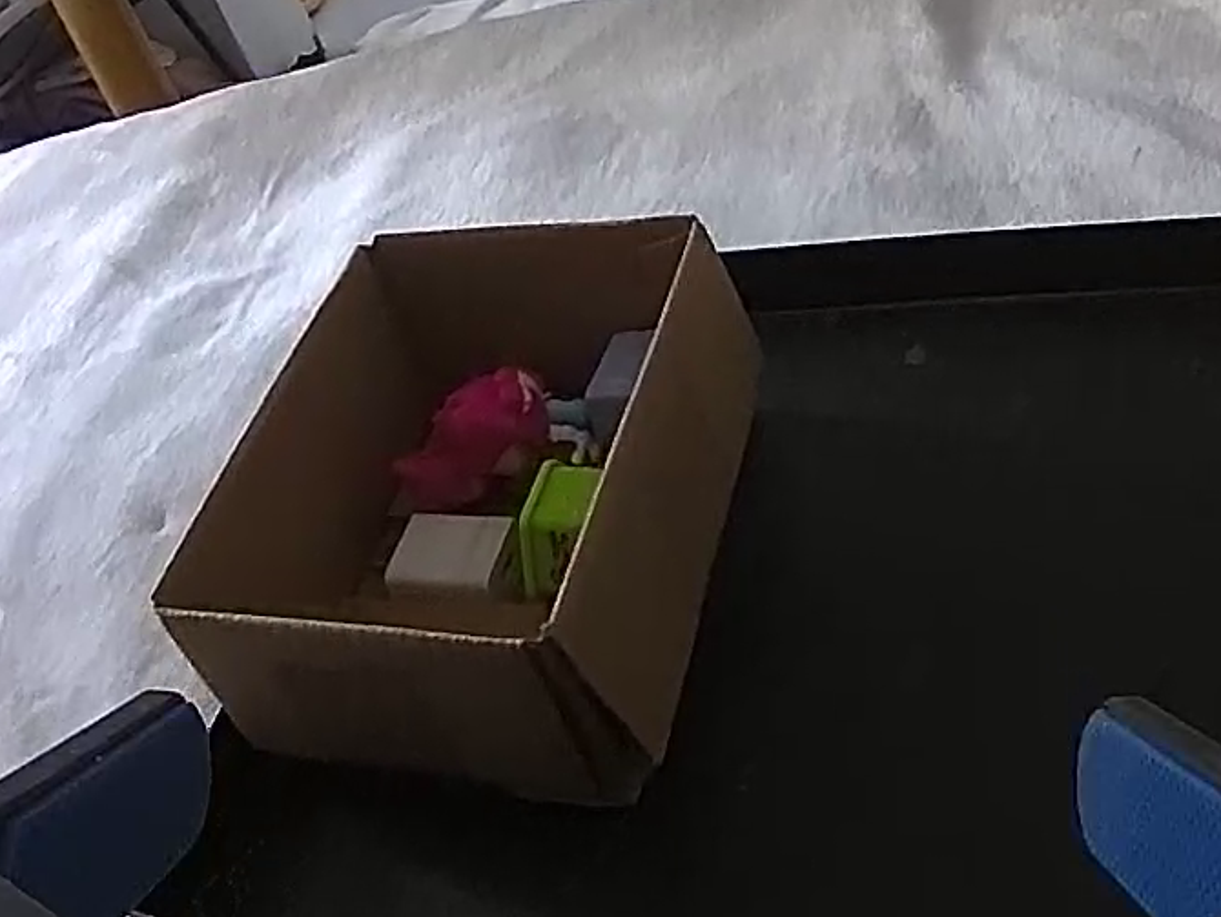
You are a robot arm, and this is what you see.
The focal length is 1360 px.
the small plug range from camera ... Not in frame
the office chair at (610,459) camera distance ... No office chair in view
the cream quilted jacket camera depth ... No cream quilted jacket in view
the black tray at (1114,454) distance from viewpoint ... 0.453 m
